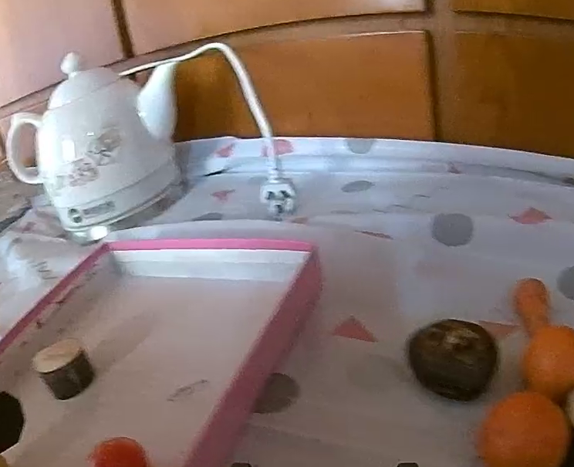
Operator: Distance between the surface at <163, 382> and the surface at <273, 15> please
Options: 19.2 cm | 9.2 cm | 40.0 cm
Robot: 40.0 cm
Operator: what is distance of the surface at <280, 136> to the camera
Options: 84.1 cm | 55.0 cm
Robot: 55.0 cm
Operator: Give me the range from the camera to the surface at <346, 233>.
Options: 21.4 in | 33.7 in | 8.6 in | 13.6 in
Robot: 13.6 in
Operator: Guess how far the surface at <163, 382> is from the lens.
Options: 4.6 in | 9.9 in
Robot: 9.9 in
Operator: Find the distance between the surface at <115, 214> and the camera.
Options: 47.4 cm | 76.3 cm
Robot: 47.4 cm
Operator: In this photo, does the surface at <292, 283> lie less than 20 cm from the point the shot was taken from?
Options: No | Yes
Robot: No
